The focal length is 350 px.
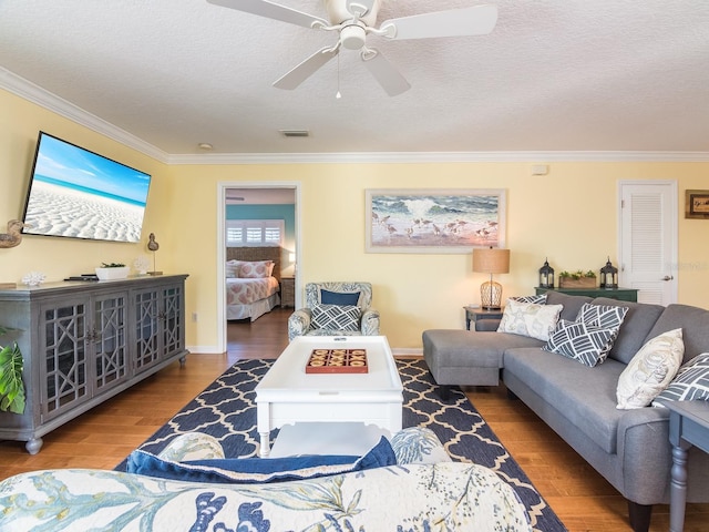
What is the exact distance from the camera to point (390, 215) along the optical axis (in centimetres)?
424

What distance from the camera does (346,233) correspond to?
4293mm

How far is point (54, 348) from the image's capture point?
223cm

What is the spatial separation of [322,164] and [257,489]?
410 centimetres

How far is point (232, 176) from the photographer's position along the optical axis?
4301 millimetres

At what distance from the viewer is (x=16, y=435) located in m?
2.10

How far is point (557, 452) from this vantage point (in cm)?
212

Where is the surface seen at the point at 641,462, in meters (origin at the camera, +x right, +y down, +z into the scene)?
(1.18, 0.81, 1.45)

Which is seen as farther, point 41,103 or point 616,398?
point 41,103

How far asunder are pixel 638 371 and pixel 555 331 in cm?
106

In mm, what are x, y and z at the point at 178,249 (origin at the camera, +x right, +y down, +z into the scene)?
(-2166, -198, 4340)

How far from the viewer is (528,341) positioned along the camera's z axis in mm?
2859

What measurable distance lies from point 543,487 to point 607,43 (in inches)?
98.1

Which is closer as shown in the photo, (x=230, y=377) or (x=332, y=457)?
(x=332, y=457)

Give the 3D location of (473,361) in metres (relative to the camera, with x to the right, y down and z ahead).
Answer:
(0.92, 0.74, 2.71)

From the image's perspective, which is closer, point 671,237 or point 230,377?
point 230,377

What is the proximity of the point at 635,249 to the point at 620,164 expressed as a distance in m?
1.03

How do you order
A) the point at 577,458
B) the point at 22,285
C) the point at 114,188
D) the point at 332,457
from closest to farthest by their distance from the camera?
the point at 332,457 < the point at 577,458 < the point at 22,285 < the point at 114,188

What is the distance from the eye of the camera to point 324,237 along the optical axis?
14.1ft

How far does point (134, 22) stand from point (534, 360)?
3109mm

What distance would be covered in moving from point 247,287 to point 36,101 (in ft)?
12.9

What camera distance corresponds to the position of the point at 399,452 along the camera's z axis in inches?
33.3

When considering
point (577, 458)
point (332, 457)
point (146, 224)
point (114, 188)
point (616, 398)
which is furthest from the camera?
point (146, 224)
